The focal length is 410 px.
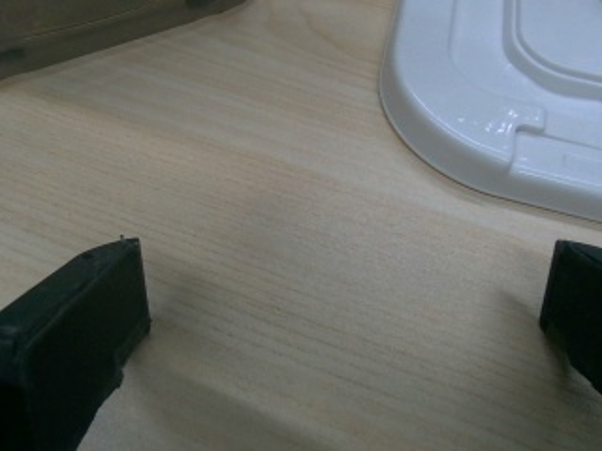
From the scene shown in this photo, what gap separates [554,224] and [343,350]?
0.216ft

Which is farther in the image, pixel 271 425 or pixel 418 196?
pixel 418 196

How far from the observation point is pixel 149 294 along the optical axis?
0.326ft

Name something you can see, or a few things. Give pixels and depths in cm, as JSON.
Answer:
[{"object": "white lid", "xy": [548, 121], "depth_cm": 10.9}]

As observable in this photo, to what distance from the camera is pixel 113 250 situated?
7.3 centimetres

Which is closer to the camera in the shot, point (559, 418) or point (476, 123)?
point (559, 418)

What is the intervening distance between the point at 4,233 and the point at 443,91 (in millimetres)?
124

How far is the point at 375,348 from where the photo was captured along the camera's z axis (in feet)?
0.306

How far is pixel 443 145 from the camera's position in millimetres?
108

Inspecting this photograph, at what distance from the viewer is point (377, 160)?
117 millimetres

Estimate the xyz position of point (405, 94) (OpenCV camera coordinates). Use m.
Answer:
(0.029, -0.036, 0.113)

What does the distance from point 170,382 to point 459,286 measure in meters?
0.071

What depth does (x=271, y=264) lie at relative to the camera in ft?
0.339

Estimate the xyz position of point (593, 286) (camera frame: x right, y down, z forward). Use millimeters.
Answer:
(51, 11, 70)

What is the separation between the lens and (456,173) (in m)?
0.111

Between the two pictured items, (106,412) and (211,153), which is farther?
(211,153)

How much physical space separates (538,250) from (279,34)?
4.24 inches

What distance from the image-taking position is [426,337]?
94mm
